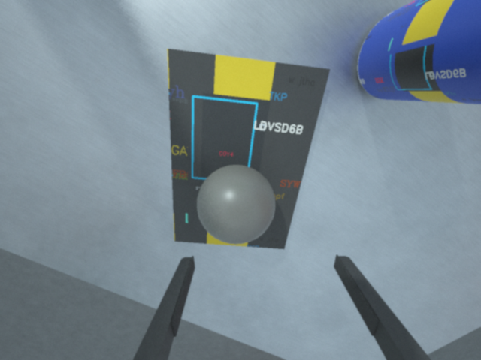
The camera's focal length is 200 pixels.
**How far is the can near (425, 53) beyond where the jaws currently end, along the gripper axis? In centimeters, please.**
5.3 centimeters

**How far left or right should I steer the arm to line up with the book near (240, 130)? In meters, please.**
left by 0.012 meters

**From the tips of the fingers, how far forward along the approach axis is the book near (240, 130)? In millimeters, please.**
109 millimeters

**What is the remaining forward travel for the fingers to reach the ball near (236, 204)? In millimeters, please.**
48 millimeters

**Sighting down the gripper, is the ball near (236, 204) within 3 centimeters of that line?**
yes

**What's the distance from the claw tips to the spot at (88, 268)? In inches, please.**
11.1 inches

